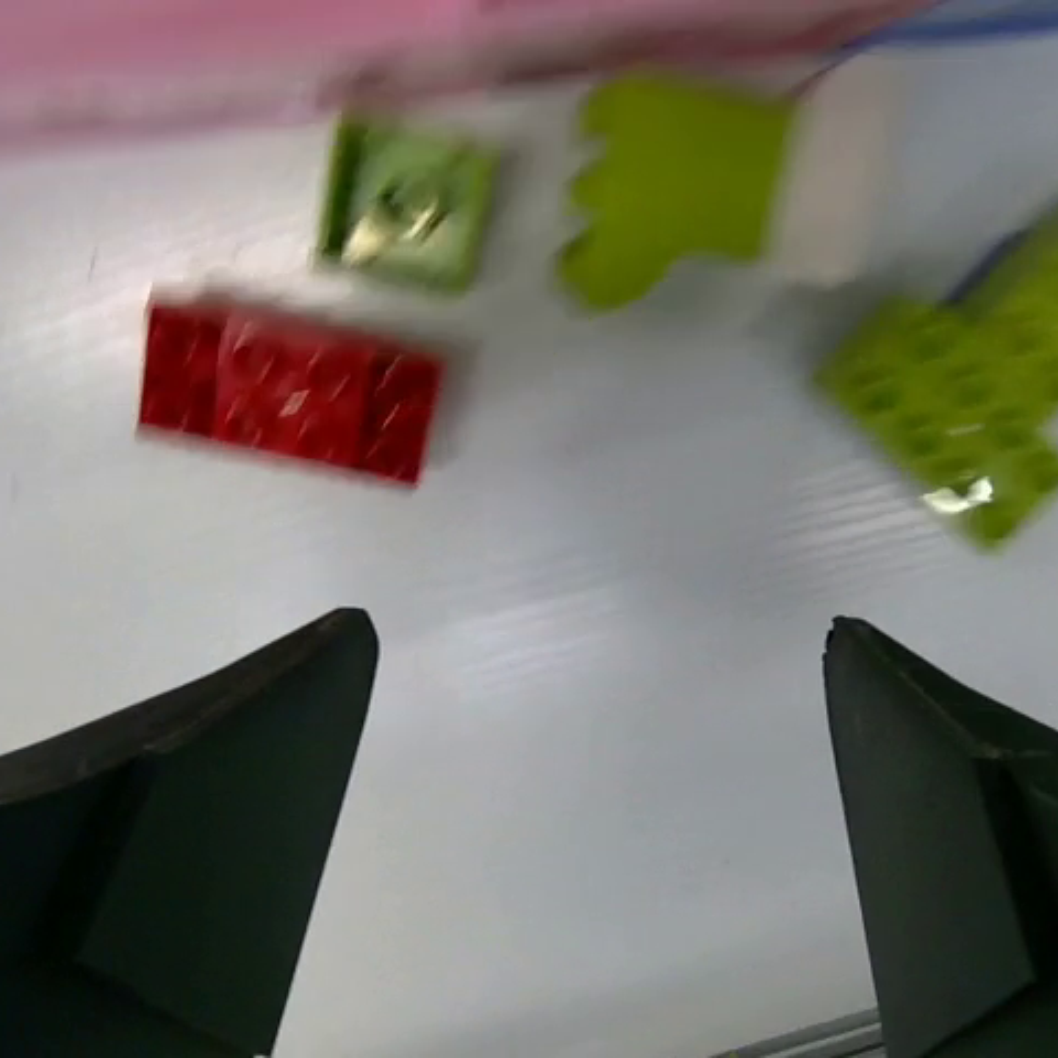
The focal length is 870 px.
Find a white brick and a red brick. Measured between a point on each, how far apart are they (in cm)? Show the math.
White brick: pixel (840, 177), depth ≈ 17.9 cm
Red brick: pixel (289, 391), depth ≈ 19.2 cm
Offset in the image plane ≈ 12.7 cm
Depth offset = 19.2 - 17.9 = 1.3 cm
Straight-line distance = √(offset in the image plane² + depth offset²) = √(12.7² + 1.3²) = 12.8 cm
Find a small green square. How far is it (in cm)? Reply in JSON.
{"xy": [408, 203], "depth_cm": 18.1}
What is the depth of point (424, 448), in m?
0.20
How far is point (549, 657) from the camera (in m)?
0.25
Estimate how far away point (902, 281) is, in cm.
21.9
